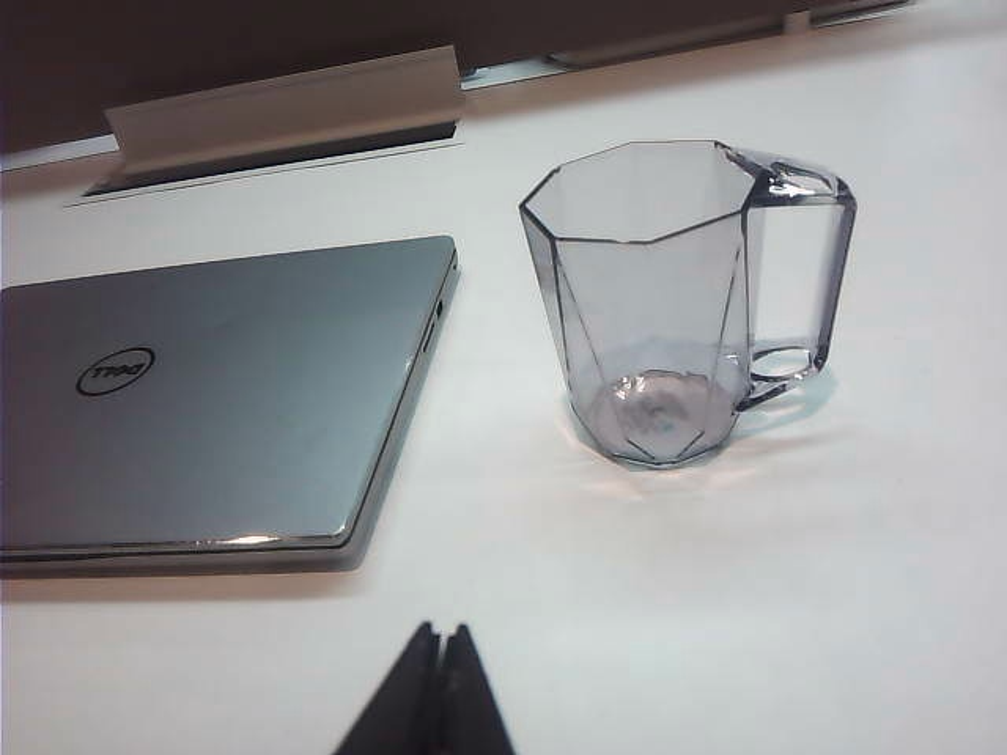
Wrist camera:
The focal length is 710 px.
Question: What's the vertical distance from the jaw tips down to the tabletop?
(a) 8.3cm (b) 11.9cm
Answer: b

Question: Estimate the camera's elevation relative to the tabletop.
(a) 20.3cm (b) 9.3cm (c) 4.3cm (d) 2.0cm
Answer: a

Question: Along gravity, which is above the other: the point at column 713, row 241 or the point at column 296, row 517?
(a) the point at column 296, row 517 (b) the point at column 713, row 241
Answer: b

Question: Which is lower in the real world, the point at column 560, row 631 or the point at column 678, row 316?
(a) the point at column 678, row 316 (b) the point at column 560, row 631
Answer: b

